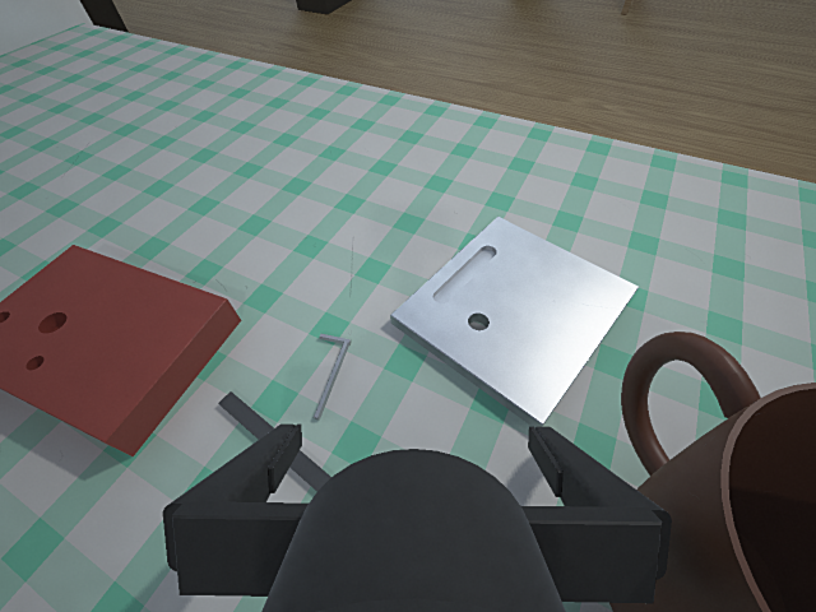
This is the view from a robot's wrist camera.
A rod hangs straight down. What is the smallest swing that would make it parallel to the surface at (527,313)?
90°
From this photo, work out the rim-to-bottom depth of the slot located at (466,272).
0.004 m
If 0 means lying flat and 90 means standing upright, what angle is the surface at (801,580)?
82°
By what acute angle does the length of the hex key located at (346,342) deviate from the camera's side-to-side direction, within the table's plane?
76°
